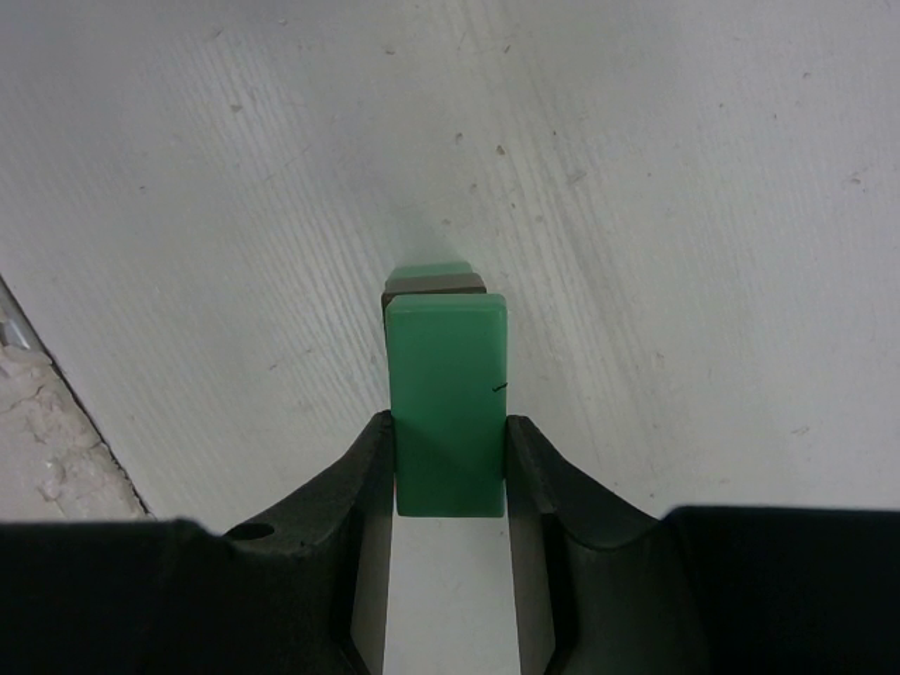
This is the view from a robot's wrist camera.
Straight-line range from the fingertips to the flat green block @ (x=449, y=409): 9 millimetres.
